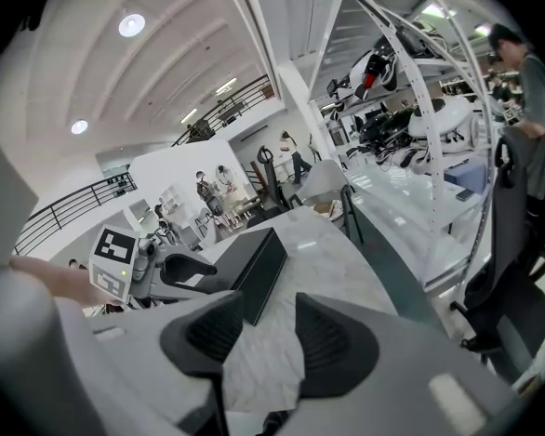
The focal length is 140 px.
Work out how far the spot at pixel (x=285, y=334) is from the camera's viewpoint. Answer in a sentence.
From the viewpoint of this photo, the spot at pixel (x=285, y=334) is 0.19 metres away.

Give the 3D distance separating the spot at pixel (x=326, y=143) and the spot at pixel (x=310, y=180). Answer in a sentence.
From the spot at pixel (x=326, y=143) to the spot at pixel (x=310, y=180) it is 1.34 metres.

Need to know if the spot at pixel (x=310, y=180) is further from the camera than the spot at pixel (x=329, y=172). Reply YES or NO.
YES

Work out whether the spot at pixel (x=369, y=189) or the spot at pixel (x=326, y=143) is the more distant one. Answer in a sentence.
Out of the spot at pixel (x=369, y=189) and the spot at pixel (x=326, y=143), the one further from the camera is the spot at pixel (x=326, y=143).

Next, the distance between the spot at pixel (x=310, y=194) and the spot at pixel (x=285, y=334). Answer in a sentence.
As the crow flies, the spot at pixel (x=310, y=194) to the spot at pixel (x=285, y=334) is 1.22 metres.

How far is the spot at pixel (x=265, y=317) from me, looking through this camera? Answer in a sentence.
The distance between the lens and the spot at pixel (x=265, y=317) is 0.24 metres.

